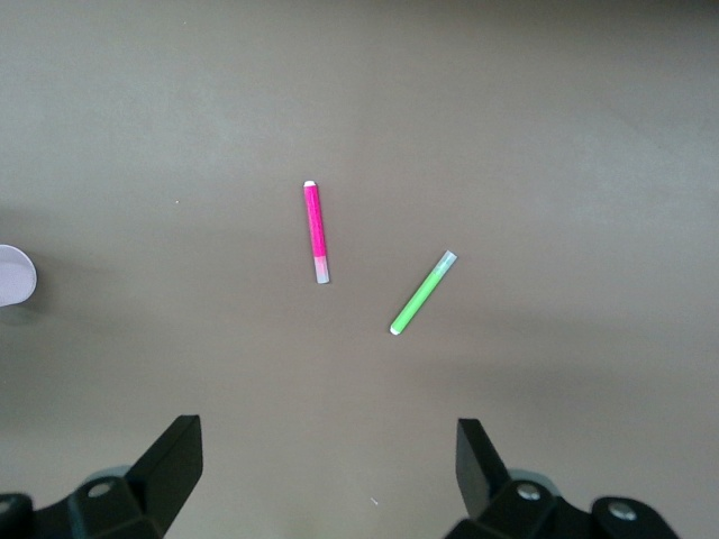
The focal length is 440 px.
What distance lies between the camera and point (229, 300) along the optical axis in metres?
0.588

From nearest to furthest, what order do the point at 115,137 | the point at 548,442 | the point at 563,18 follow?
the point at 563,18
the point at 115,137
the point at 548,442

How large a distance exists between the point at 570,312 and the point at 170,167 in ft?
1.840

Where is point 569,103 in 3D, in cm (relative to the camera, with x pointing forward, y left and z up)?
(53.7, -25.7, 20.9)

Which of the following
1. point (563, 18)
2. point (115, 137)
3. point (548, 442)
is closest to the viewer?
point (563, 18)

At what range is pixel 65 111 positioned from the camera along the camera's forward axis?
554mm

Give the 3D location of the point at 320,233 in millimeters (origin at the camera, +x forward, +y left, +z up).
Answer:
(564, 54, 50)

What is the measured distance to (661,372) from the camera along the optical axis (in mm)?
588

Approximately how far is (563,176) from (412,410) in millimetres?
370

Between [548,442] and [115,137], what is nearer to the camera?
[115,137]

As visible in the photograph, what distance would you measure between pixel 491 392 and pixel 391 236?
0.257m

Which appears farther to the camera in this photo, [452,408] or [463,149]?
[452,408]

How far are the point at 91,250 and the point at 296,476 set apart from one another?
42.5cm

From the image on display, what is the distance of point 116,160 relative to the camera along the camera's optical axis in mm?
562

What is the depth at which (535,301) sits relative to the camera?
0.578 metres

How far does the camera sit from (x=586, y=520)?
0.329 ft

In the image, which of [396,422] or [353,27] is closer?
[353,27]

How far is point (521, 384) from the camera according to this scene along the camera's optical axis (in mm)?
596

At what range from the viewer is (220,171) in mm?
561

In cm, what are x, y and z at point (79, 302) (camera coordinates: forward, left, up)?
(59.4, 39.0, -4.3)

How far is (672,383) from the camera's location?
590 millimetres

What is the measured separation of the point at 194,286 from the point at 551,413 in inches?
20.49

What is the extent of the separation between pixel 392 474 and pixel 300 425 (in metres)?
0.151
